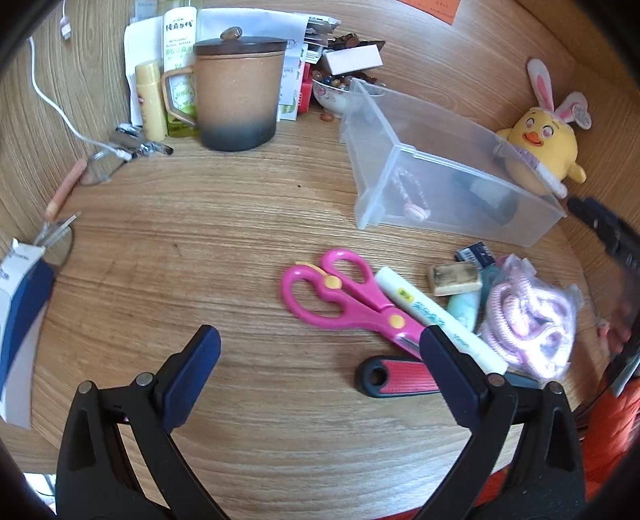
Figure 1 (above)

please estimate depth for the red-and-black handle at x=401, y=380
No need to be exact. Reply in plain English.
The range from the camera to the red-and-black handle at x=401, y=380 is 12 cm.
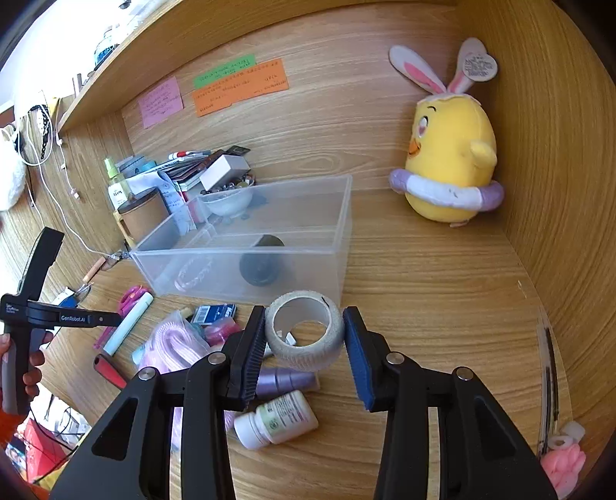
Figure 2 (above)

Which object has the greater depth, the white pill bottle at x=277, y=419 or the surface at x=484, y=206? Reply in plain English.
When the white pill bottle at x=277, y=419 and the surface at x=484, y=206 are compared by camera distance, the farther is the surface at x=484, y=206.
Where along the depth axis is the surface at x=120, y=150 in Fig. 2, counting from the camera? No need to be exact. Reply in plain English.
The camera sees the surface at x=120, y=150 in Fig. 2 at a depth of 45 cm.
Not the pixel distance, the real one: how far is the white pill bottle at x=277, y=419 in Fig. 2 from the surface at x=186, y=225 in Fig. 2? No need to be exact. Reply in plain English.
The white pill bottle at x=277, y=419 in Fig. 2 and the surface at x=186, y=225 in Fig. 2 sit about 32 cm from each other.
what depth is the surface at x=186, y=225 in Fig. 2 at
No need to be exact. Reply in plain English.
The distance from the camera to the surface at x=186, y=225 in Fig. 2 is 34 cm.
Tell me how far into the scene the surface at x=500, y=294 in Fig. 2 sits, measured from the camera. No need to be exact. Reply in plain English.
The distance from the camera to the surface at x=500, y=294 in Fig. 2 is 17 cm.
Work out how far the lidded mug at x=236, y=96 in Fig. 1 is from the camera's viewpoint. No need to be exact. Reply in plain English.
The lidded mug at x=236, y=96 in Fig. 1 appears at a camera distance of 17 cm.
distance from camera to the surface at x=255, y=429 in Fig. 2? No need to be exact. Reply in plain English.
The distance from the camera to the surface at x=255, y=429 in Fig. 2 is 11 cm.
